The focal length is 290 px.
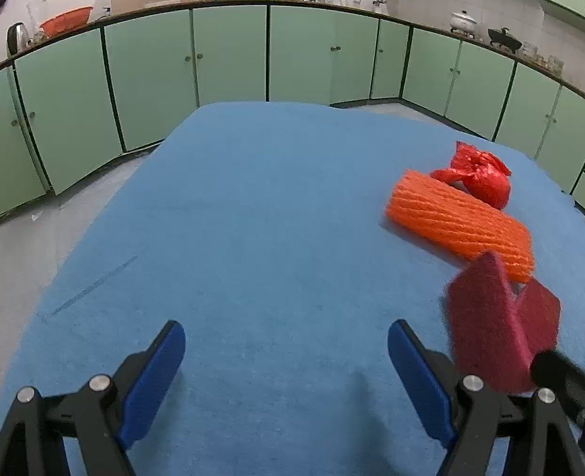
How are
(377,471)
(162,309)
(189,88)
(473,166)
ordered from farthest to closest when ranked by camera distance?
(189,88)
(473,166)
(162,309)
(377,471)

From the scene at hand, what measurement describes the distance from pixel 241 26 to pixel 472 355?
5.427 ft

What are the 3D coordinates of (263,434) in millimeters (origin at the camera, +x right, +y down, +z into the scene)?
(-13, 89, 109)

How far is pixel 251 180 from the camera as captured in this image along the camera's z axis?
0.257m

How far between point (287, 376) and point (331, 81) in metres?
2.032

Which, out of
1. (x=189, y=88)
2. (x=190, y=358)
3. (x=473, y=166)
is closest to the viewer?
(x=190, y=358)

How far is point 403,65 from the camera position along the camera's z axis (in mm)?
2088

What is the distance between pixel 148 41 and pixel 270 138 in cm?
124.4

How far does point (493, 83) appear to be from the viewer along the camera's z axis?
1.532 meters

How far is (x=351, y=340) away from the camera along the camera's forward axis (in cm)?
14.8

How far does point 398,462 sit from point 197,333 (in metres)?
0.123

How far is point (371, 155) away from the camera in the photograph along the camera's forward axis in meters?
0.309

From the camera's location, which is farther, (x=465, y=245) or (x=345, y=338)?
(x=465, y=245)

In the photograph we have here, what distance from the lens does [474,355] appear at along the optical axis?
0.122 m

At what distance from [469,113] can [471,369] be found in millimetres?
2385

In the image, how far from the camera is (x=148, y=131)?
1.312 m

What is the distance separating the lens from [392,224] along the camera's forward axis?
220mm

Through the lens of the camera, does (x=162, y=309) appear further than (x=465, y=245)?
No

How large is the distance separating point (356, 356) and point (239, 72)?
5.349ft

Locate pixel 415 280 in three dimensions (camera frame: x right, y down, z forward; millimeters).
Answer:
(82, 28, 180)

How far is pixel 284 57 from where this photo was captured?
4.890ft

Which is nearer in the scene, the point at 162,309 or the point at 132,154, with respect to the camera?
the point at 162,309

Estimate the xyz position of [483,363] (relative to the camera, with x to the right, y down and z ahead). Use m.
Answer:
(0.096, 0.062, 0.113)
